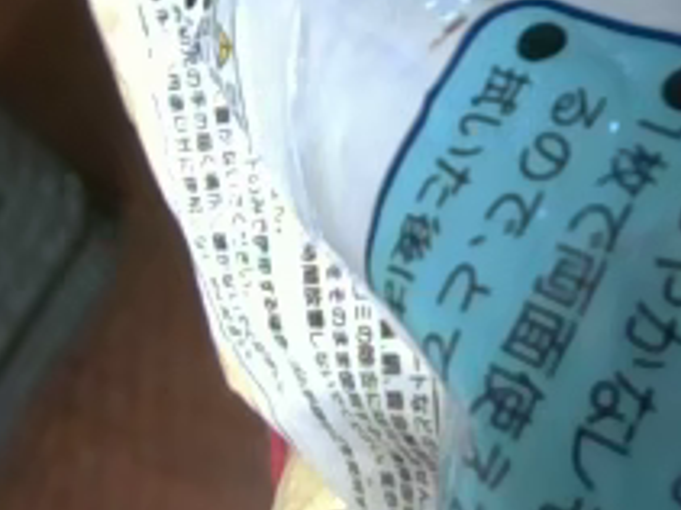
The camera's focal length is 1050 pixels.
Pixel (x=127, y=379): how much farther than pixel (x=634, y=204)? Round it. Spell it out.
Sixty-three centimetres

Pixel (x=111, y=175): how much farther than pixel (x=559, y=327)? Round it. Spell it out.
Seventy-eight centimetres

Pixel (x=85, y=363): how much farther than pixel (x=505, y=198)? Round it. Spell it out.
Sixty-six centimetres

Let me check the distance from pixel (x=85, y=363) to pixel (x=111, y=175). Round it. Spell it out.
Seventeen centimetres

